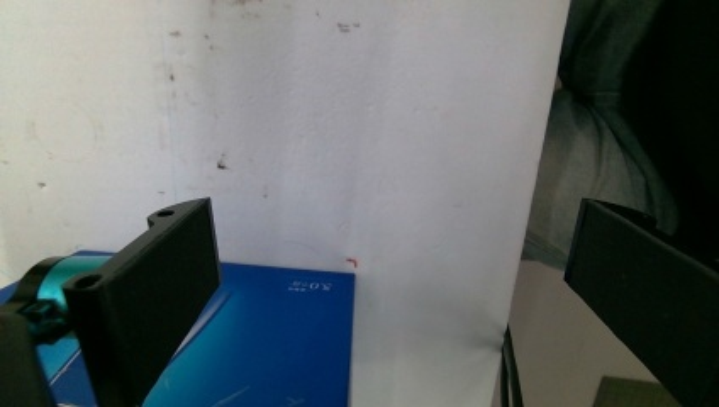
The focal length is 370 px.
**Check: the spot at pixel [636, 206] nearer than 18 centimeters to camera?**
Nope

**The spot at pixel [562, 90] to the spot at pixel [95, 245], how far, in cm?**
50.3

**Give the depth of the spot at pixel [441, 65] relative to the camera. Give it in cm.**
27.6

